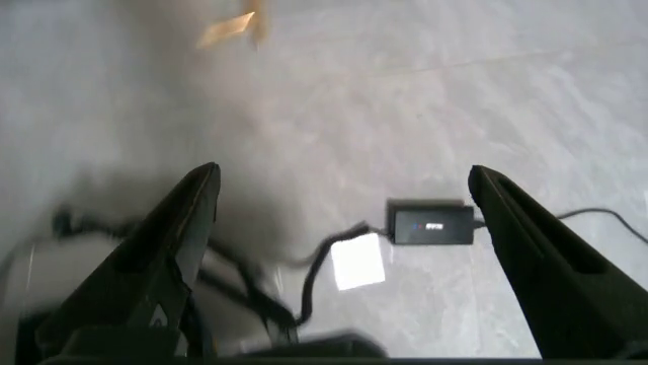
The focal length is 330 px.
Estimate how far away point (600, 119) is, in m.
0.871
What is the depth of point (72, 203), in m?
0.738
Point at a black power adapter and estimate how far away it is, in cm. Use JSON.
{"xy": [426, 222], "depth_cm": 79.4}
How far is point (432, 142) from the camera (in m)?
0.839
